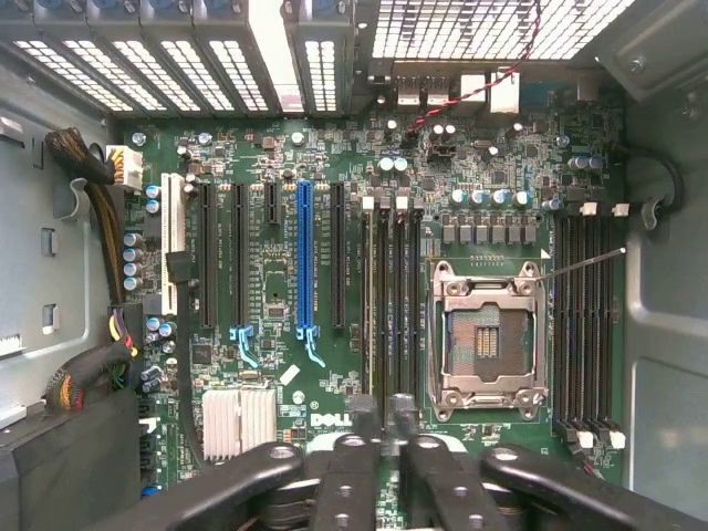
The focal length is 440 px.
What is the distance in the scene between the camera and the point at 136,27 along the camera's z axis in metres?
0.17

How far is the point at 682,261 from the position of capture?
0.24 metres

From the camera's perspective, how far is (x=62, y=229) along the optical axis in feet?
0.75

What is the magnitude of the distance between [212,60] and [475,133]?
164 millimetres

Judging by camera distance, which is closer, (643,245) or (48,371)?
(48,371)

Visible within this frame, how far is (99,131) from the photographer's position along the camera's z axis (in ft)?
0.85

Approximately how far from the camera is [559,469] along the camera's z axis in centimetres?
9.3

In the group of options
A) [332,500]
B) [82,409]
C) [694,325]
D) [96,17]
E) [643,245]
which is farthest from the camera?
[643,245]

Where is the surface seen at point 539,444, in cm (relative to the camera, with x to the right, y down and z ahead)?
(12.2, 11.3, 28.3)

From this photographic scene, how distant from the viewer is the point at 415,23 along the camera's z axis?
0.21m

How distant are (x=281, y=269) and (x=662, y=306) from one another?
231mm

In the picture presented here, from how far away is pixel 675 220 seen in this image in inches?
9.72

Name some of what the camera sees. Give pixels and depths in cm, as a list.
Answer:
- motherboard (277,222): 26.8 cm
- empty processor socket (485,337): 27.8 cm

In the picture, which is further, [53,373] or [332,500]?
[53,373]

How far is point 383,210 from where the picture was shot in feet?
0.85

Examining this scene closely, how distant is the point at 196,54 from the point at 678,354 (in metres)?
0.29

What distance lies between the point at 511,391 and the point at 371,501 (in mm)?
223

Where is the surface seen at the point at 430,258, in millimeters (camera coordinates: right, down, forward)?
(50, -8, 279)
